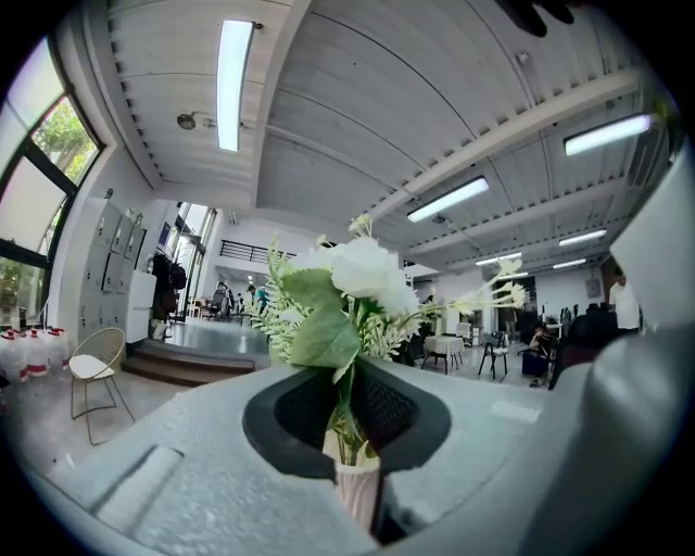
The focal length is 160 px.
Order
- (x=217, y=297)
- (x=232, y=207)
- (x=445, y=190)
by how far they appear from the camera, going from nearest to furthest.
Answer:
1. (x=445, y=190)
2. (x=232, y=207)
3. (x=217, y=297)

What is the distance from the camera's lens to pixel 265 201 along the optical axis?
2.609m

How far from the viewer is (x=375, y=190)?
229.2 cm

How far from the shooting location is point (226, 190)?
87.30 inches

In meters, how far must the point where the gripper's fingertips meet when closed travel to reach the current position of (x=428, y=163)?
2.355

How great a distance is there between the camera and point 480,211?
90.98 inches

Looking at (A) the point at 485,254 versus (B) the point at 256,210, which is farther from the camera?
(A) the point at 485,254

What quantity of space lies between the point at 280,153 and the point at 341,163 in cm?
76.3

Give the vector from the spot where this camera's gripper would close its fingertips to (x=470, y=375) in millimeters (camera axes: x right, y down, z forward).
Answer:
(2330, 1776, 2182)

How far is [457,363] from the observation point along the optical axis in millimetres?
2855

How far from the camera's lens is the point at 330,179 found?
83.93 inches

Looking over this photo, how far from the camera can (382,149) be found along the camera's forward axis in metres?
1.571

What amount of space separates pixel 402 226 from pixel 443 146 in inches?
75.08

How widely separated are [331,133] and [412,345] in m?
3.023

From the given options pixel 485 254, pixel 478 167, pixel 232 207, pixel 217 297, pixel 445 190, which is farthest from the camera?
pixel 217 297

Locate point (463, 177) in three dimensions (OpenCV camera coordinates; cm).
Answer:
(161.1, -132.0, 172.5)

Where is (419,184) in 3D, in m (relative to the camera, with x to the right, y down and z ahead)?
(1.004, -1.203, 1.880)

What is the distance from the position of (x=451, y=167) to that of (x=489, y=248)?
11.128 ft

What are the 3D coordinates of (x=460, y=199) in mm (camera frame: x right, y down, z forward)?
(1474, -957, 1692)

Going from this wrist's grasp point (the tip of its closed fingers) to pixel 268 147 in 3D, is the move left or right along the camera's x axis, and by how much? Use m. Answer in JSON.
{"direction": "left", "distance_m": 0.884}

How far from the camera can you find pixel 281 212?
9.316 ft

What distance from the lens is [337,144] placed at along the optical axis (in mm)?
1561

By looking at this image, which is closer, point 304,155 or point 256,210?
point 304,155

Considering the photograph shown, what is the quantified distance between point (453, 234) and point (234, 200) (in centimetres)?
439.5

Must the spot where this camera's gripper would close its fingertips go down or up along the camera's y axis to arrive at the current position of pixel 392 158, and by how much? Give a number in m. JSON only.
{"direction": "up", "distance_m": 1.457}

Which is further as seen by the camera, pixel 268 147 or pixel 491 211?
pixel 491 211

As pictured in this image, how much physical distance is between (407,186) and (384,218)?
3.231ft
